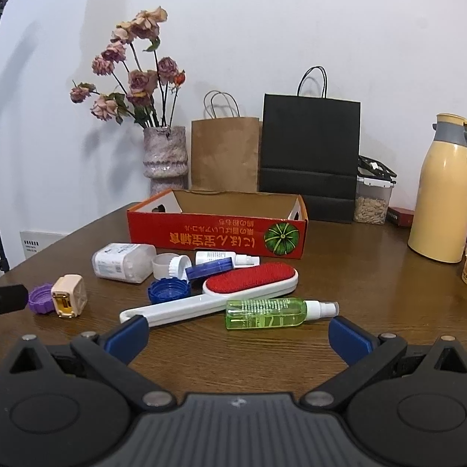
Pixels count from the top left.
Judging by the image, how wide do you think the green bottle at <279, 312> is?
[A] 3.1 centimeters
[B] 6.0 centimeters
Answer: [A] 3.1 centimeters
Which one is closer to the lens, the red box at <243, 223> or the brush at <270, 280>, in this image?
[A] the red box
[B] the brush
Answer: [B] the brush
